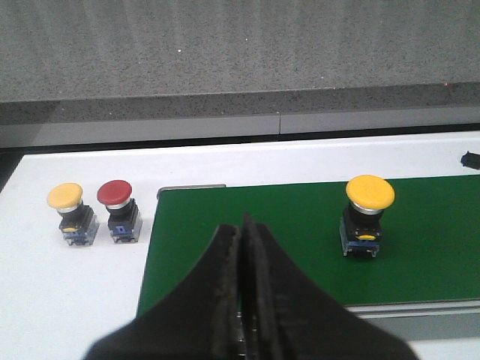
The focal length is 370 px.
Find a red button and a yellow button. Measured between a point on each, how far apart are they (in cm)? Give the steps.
Red button: at (114, 193), depth ≈ 41.6 cm
Yellow button: at (370, 191), depth ≈ 32.5 cm
Difference in the image plane ≈ 25.7 cm
Depth difference = 41.6 − 32.5 = 9.1 cm
Total distance = √(difference in the image plane² + depth difference²) = √(25.7² + 9.1²) = 27.3 cm
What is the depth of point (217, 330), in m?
0.062
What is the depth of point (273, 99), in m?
0.543
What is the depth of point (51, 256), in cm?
44.3
